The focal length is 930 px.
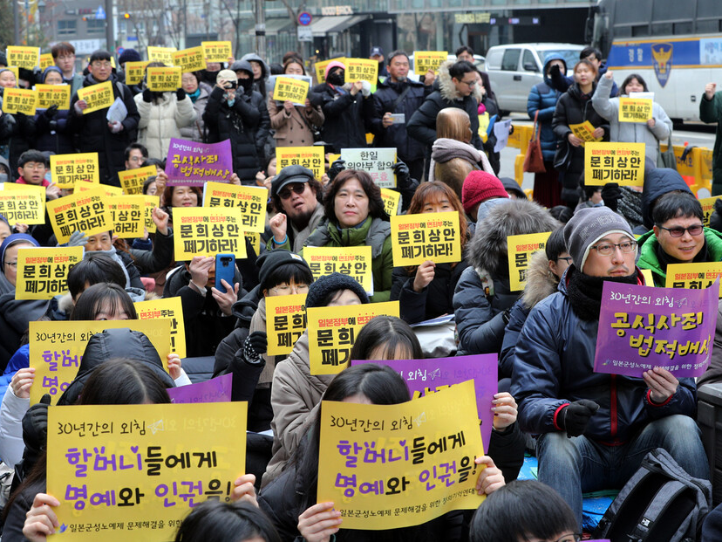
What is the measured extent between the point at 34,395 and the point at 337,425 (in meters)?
2.04

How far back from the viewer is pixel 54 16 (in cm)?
5997

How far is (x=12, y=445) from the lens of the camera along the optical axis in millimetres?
4430

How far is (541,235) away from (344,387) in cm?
245

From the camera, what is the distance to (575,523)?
264 centimetres

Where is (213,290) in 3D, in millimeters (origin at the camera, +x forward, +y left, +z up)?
(5762, 911, -118)

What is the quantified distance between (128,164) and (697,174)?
799 cm

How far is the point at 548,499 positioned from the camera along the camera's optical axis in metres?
2.62

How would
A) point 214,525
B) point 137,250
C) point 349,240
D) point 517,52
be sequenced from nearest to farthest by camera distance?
point 214,525 → point 349,240 → point 137,250 → point 517,52

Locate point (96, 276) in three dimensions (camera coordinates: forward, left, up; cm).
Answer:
(522, 148, -3)

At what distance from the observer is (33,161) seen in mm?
9273

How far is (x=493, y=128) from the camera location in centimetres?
1098

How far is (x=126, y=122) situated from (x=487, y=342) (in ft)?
23.9

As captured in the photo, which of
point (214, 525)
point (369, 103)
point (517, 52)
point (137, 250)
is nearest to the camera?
point (214, 525)

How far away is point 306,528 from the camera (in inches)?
111

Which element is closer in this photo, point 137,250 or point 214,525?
point 214,525

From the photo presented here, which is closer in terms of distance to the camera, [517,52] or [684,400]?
[684,400]

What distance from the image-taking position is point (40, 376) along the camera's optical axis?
4.31 metres

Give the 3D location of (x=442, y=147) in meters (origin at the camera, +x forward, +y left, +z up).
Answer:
(7.42, -0.65, 0.98)

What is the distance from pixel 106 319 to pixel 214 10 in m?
68.0

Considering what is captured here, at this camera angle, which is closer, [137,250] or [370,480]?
[370,480]

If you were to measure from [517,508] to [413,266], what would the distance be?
3.40 meters

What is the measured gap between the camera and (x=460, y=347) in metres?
5.14
